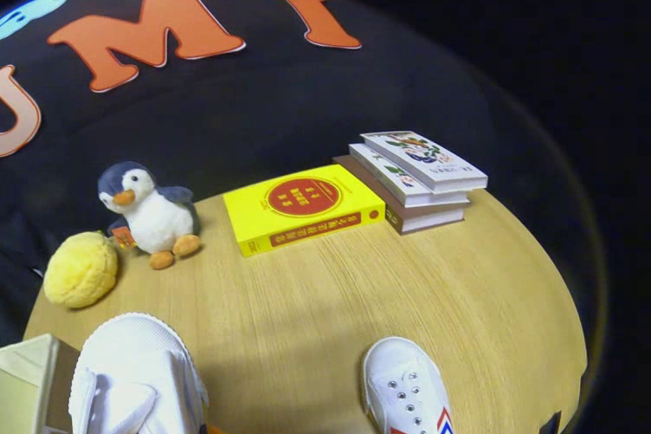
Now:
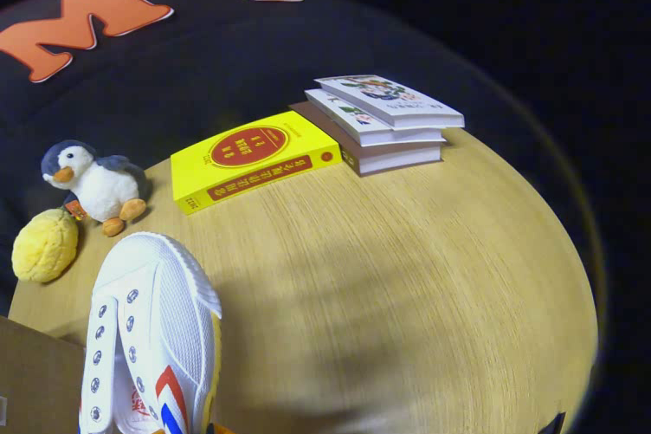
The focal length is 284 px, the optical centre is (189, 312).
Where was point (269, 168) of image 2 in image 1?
[326, 221]
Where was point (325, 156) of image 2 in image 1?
[373, 214]
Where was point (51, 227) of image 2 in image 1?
[95, 251]
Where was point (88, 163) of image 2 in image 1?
[150, 189]
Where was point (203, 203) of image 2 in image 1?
[262, 247]
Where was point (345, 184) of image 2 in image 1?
[389, 241]
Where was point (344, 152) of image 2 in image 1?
[389, 211]
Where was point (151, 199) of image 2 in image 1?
[201, 237]
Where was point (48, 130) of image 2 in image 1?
[87, 148]
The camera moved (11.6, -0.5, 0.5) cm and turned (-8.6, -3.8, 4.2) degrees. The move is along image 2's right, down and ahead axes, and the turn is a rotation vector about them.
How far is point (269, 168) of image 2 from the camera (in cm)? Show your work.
Match in image 1: (326, 221)
Lens distortion: too large to triangulate
Estimated depth ~ 34.2 cm
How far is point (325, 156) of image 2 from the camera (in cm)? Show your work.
Match in image 1: (373, 214)
Lens distortion: too large to triangulate
Estimated depth ~ 31.3 cm
